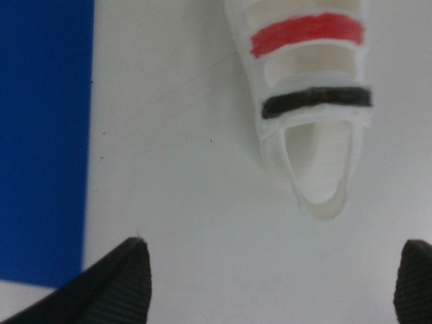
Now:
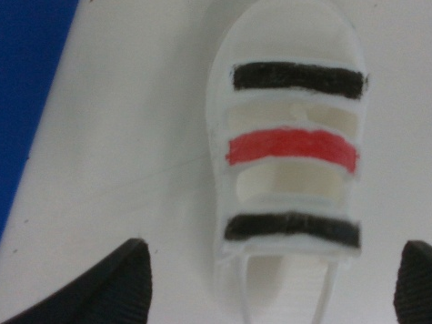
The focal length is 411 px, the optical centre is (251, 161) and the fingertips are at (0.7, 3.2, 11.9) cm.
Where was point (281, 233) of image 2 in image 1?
[306, 105]
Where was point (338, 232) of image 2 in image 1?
[353, 97]
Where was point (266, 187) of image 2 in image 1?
[290, 72]
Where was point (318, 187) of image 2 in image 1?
[332, 63]
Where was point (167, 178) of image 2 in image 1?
[207, 79]
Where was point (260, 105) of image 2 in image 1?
out of view
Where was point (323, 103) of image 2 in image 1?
out of view
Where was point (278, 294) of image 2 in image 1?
[315, 155]
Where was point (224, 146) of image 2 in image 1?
[247, 43]
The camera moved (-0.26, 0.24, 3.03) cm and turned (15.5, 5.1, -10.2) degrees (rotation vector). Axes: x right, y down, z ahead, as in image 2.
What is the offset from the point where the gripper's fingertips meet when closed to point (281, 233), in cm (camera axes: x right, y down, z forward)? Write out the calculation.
In image 1: (306, 105)
Lens distortion: small
With the camera's turn undone = (306, 105) rotated by (-15.5, -5.1, 10.2) degrees = (268, 224)
Disparity in x = 268 - 281 = -13 px
Pixels from centre = 268 - 251 = 17 px
Depth = (focal length * move right - pixels from centre * move ahead) / disparity = (411 * (-0.26) - 17 * 3.03) / (-13) = (-106.86 - 51.51) / (-13) = -158.37 / (-13) = 12.2 cm
Right of the camera = (x - centre x) * depth / focal length = (281 - 251) * 12.2 / 411 = 0.9 cm
Down from the camera = (y - centre y) * depth / focal length = (233 - 161) * 12.2 / 411 = 2.1 cm
From the fingertips = (right, down, depth) - fingertips = (0.9, 2.1, 12.2) - (0.7, 3.2, 11.9) = (0.2, -1.1, 0.3) cm
Would the fingertips close on that exact spot? maybe
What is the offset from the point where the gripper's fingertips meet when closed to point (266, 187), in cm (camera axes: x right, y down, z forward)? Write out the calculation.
In image 1: (290, 72)
Lens distortion: small
With the camera's turn undone = (290, 72) rotated by (-15.5, -5.1, 10.2) degrees = (258, 189)
Disparity in x = 258 - 266 = -8 px, too small to triangulate
Estimated depth ≈ 13.1 cm
Right of the camera = (x - centre x) * depth / focal length = (266 - 251) * 13.1 / 411 = 0.5 cm
Down from the camera = (y - centre y) * depth / focal length = (187 - 161) * 13.1 / 411 = 0.8 cm
From the fingertips = (right, down, depth) - fingertips = (0.5, 0.8, 13.1) - (0.7, 3.2, 11.9) = (-0.2, -2.4, 1.2) cm
Would the fingertips close on that exact spot? no
